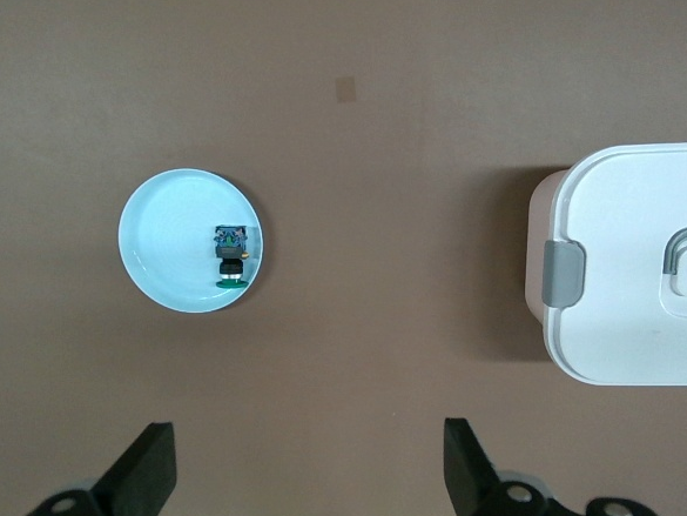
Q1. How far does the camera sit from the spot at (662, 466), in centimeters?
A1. 63.8 cm

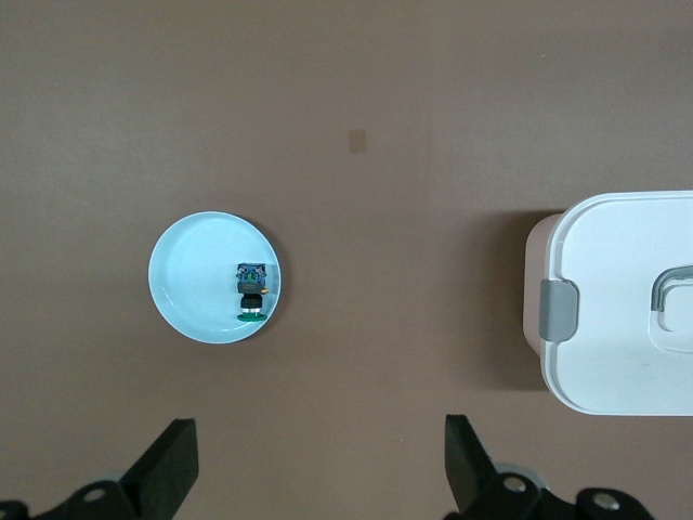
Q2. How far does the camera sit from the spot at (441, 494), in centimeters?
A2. 62.9 cm

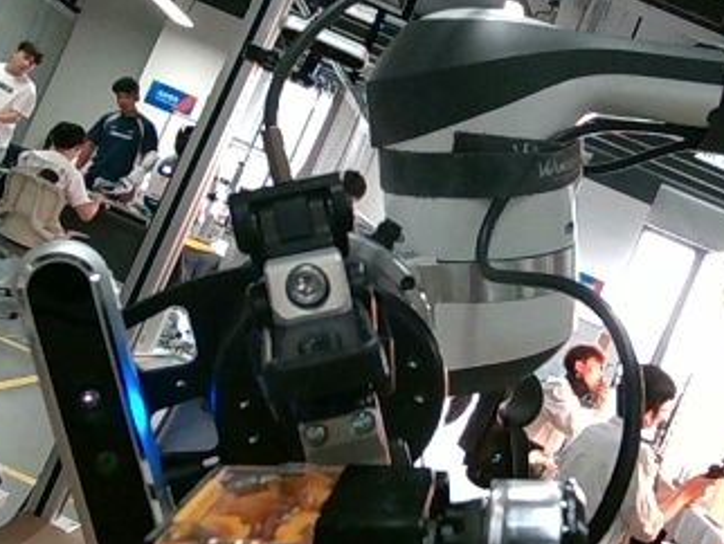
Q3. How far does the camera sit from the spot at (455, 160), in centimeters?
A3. 35.9 cm

